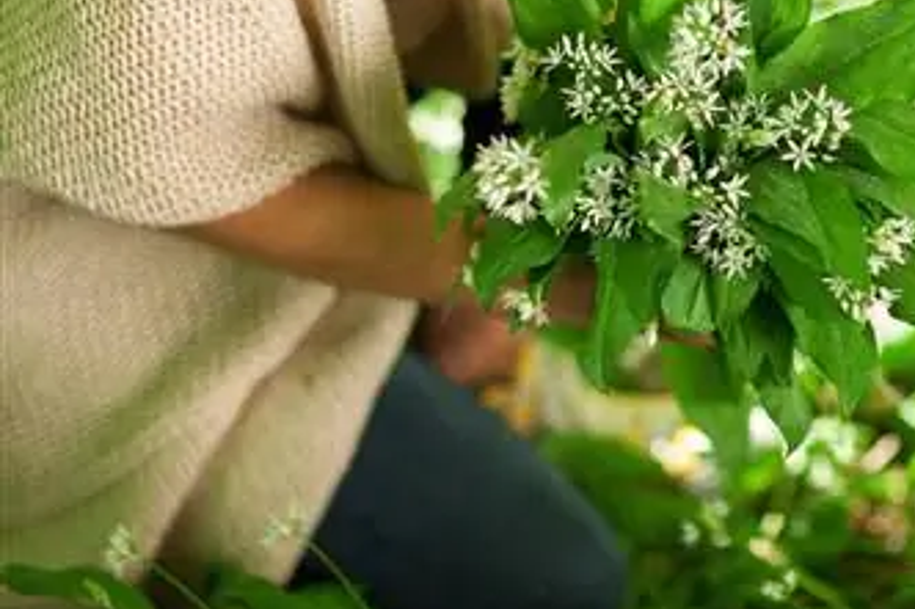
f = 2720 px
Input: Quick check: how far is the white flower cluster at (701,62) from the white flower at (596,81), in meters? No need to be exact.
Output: ~0.05m
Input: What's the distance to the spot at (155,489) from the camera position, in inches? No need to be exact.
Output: ~52in
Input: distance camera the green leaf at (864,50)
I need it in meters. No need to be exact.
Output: ~1.13m
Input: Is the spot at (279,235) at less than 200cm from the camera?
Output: Yes
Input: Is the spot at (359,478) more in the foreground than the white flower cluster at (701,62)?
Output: No
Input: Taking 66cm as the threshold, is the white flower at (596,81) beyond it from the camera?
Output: Yes
